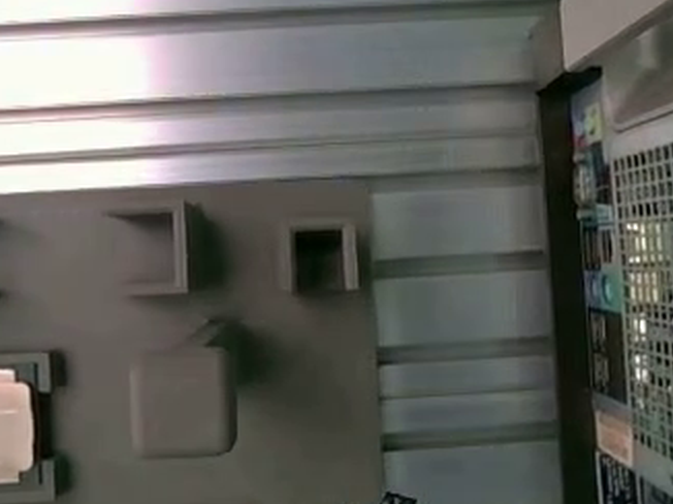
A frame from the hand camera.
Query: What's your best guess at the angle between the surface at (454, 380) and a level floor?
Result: 0°
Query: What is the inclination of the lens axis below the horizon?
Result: 88°
